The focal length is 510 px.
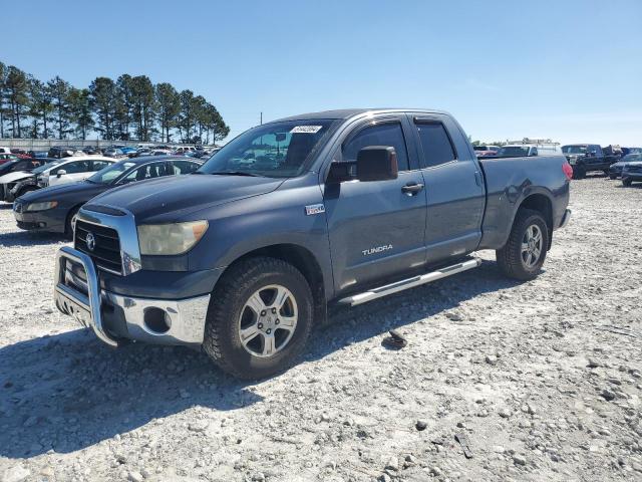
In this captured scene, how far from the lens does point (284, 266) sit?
3.56m

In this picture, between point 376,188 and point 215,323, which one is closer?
point 215,323

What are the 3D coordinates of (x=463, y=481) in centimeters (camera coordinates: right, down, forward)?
(70, 117, 246)

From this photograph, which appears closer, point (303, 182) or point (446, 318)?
point (303, 182)

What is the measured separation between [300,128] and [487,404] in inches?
102

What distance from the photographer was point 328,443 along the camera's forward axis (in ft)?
9.30

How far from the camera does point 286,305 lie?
3682mm

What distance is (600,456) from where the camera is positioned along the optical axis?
2.64 meters

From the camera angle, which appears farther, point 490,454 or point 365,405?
point 365,405

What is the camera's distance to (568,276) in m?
6.27

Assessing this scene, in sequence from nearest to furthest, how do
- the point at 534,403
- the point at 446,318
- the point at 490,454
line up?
the point at 490,454
the point at 534,403
the point at 446,318

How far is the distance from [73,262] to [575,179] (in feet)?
97.2

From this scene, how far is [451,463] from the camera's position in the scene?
2.61 meters

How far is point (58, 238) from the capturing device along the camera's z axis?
33.1 feet

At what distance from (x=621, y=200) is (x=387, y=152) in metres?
15.5

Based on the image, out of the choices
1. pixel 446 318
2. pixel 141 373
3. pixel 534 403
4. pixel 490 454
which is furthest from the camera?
pixel 446 318

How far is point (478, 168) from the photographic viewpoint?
5.21m

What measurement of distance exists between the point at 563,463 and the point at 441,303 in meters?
2.72

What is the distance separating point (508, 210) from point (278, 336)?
3116 millimetres

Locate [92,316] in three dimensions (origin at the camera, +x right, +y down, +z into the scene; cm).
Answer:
(-149, 49, 329)

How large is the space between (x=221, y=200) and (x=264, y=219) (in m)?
0.31

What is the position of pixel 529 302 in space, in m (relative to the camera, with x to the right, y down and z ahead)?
(2.17, 0.64, 5.27)

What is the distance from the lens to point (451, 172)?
4879 millimetres
